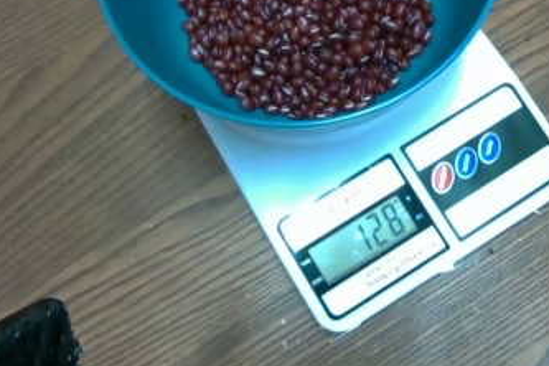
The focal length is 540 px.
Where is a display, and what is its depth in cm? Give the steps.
Location: (376, 231)
Edges: (317, 268), (408, 211)
Apparent span = sqrt((408 - 317)^2 + (268 - 211)^2) = 107 px
Actual span ≈ 5.3 cm
Depth = focal length * actual span / apparent span = 540 * 5.3 / 107 = 26.7 cm
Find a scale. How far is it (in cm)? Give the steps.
Location: (384, 192)
Edges: (262, 229), (518, 79)
Apparent span = sqrt((518 - 262)^2 + (229 - 79)^2) = 297 px
Actual span ≈ 15.2 cm
Depth = focal length * actual span / apparent span = 540 * 15.2 / 297 = 27.6 cm
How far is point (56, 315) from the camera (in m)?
0.091
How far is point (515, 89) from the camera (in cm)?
27.9
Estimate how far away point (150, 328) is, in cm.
27.3
